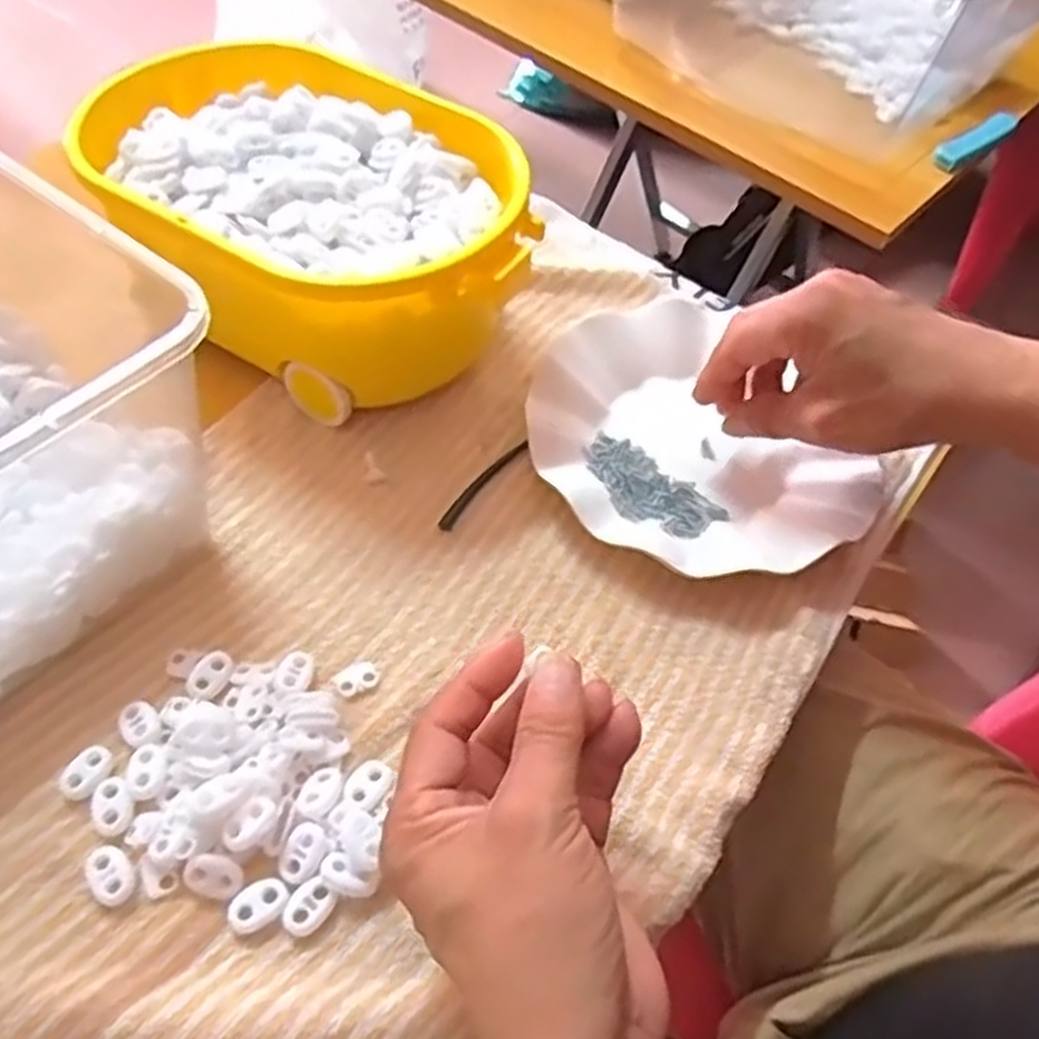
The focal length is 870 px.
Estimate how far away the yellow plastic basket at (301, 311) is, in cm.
47.4
